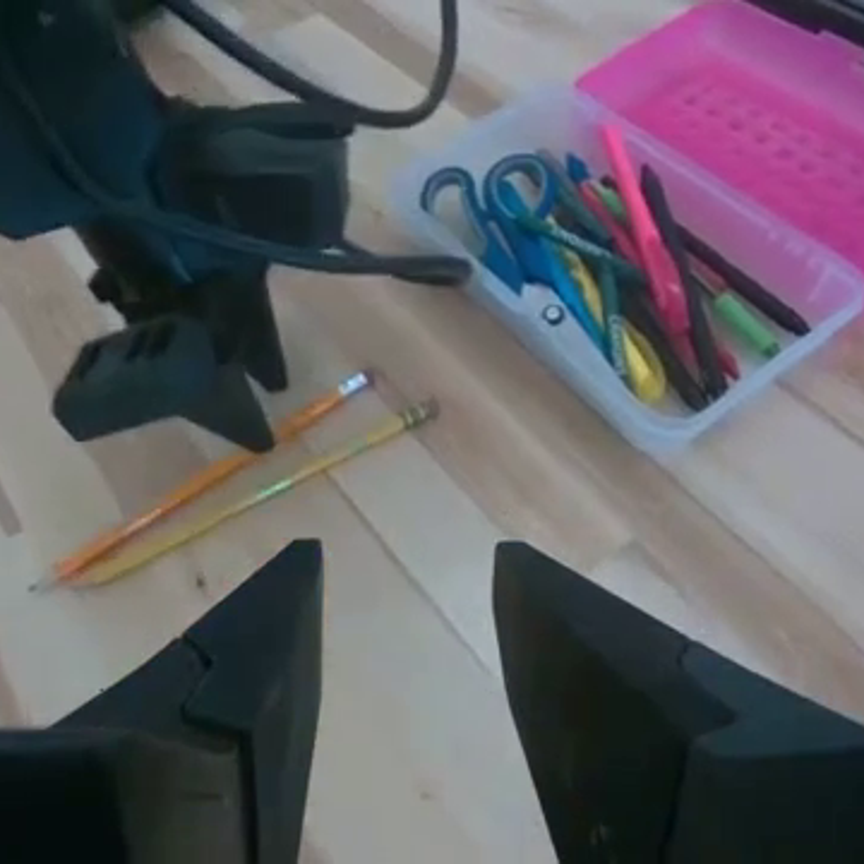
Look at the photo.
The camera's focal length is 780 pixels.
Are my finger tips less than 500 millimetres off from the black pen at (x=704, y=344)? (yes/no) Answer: yes
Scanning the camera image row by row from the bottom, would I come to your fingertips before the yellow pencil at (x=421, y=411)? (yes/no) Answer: Yes.
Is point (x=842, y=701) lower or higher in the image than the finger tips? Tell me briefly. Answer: Point (x=842, y=701) is lower in the image.
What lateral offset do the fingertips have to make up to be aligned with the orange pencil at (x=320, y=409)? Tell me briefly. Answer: It's 18 millimetres to the left.
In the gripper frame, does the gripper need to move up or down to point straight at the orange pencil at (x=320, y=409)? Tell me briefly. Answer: The gripper should go down.
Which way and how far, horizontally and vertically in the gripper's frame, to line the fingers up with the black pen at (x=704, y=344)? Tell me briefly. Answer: It's 164 millimetres to the right and 32 millimetres down.
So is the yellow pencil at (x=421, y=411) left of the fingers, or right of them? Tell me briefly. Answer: right
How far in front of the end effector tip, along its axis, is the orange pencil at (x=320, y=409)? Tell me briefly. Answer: I'd say 274 millimetres.
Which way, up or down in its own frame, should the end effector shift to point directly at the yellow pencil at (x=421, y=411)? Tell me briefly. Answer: Shift down.
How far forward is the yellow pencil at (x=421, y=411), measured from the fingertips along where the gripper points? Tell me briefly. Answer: Looks like 269 millimetres.
